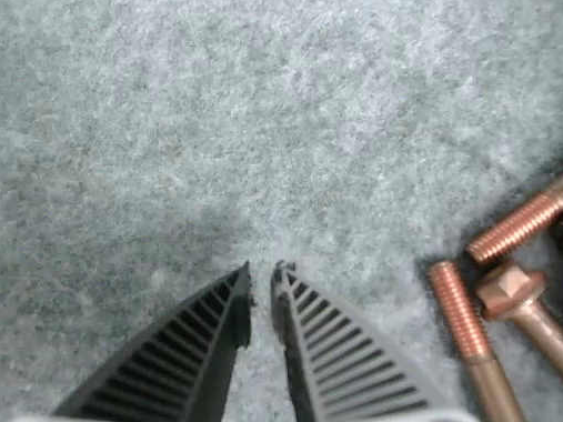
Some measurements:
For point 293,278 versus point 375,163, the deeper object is point 375,163.
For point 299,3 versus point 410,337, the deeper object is point 299,3.
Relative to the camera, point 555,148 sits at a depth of 157 mm.
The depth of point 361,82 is 165 mm.
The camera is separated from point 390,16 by 169 mm.
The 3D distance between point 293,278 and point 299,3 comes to 100 mm.
